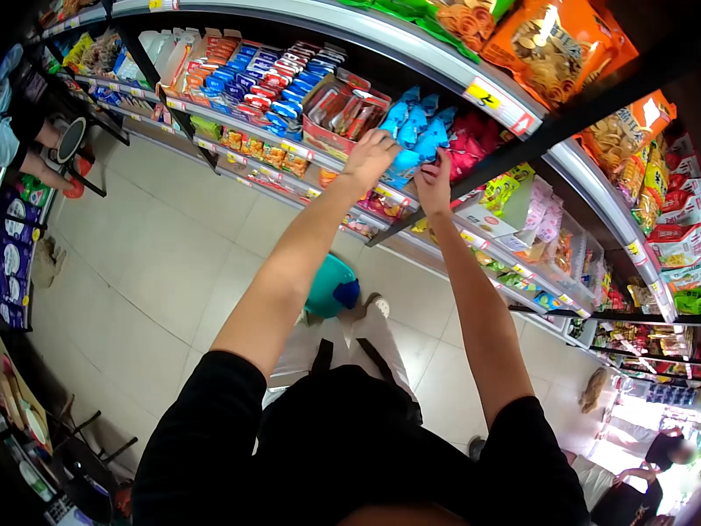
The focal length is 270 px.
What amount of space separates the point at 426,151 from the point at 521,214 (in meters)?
0.31

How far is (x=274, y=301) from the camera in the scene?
8.92 inches

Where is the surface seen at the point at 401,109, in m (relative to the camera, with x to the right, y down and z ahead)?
(0.107, -0.332, 0.504)

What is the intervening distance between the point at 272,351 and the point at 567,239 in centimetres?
92.4

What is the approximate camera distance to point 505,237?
2.145ft

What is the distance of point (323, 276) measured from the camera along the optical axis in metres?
1.30

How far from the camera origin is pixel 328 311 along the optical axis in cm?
126.1

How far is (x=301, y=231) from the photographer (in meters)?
0.28

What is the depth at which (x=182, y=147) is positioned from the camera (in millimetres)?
1167

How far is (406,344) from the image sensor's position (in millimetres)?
1399

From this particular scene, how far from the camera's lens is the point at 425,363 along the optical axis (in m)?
1.40

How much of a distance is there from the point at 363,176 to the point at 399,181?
0.24 metres

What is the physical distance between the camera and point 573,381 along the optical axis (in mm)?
1653

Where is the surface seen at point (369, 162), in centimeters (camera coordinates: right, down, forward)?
(3.0, -16.1, 40.7)

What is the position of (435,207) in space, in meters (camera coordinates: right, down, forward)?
(0.142, -0.094, 0.430)
